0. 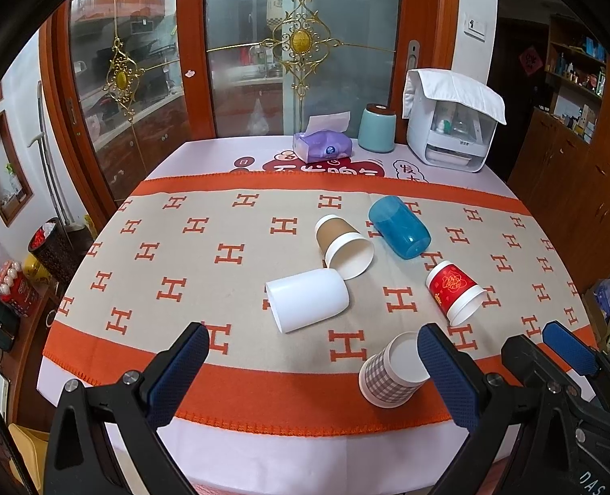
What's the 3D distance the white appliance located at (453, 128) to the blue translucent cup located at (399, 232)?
About 45.8 cm apart.
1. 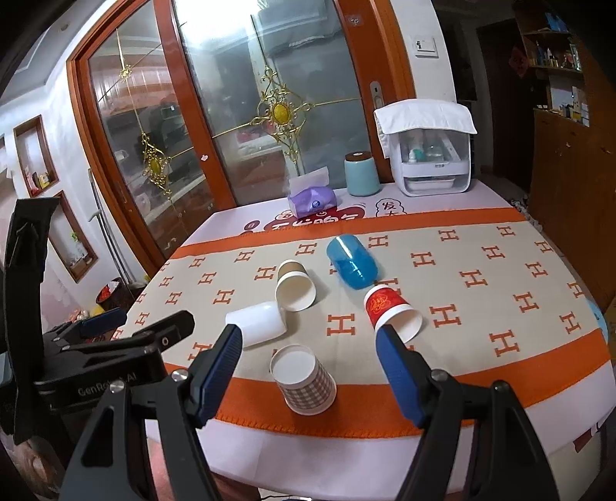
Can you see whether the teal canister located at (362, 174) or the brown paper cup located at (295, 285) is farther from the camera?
The teal canister is more distant.
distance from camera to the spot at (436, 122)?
49.1 cm from the camera.
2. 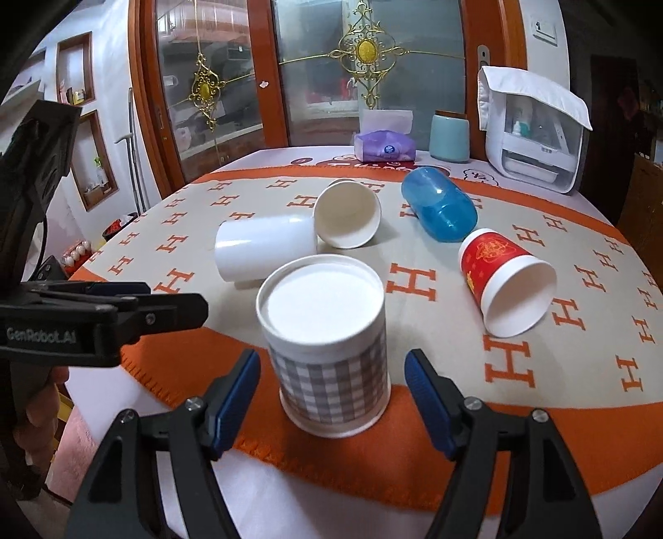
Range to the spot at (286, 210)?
Its depth is about 36.6 cm.
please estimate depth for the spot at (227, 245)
Estimated at 21.0 cm.
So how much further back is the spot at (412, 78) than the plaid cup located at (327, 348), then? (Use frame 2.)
It's 45.3 cm deeper.
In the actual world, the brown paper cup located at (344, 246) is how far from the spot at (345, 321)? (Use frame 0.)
Approximately 10.1 cm.
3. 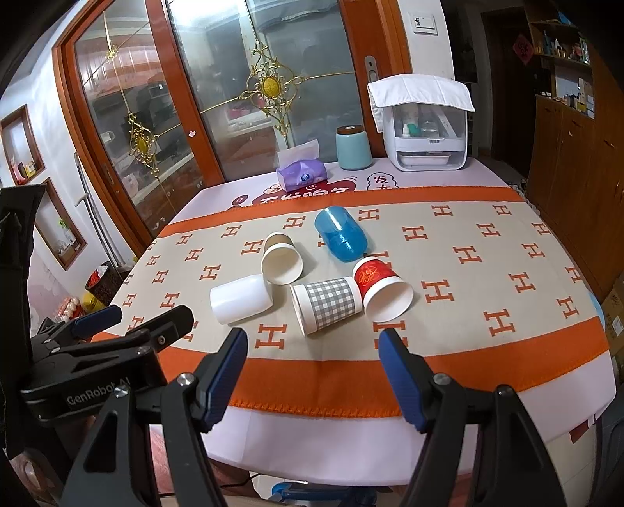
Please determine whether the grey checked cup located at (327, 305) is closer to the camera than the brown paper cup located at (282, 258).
Yes.
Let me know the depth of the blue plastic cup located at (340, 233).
Its depth is about 40.7 cm.
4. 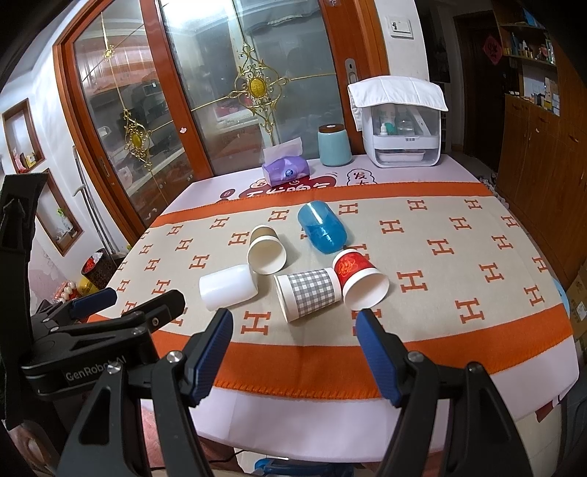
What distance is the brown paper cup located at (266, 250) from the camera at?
The brown paper cup located at (266, 250) sits about 40.5 cm away.
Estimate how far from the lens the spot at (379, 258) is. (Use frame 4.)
Estimated at 38.8 cm.
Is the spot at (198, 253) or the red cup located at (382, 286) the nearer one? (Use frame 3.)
Closer: the red cup located at (382, 286)
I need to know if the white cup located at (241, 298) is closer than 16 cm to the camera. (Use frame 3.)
No.
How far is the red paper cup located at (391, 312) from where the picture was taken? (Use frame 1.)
That's 28.7 cm.
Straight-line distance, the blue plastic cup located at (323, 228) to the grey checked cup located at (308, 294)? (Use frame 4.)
Best guess: 15.0 cm.
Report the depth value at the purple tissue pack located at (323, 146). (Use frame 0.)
Roughly 59.7 cm from the viewpoint.
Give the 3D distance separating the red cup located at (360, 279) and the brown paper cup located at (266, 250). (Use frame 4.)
I get 18.7 cm.
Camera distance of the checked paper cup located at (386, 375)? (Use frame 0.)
About 19.8 cm from the camera.
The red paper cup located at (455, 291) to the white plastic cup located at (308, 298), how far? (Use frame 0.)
I'd say 19.5 cm.
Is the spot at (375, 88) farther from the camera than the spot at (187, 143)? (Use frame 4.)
No.
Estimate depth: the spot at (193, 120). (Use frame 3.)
Approximately 71.3 cm.
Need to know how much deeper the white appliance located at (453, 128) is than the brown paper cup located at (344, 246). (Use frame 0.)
Around 22.1 cm, I think.
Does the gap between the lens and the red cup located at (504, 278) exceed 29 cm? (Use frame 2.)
No.
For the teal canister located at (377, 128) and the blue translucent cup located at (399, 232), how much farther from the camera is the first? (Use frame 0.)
by 25.1 cm
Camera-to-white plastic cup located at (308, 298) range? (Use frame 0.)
About 28.1 cm from the camera.
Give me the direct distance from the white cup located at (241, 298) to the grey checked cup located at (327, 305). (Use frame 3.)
Estimated: 13.5 cm.
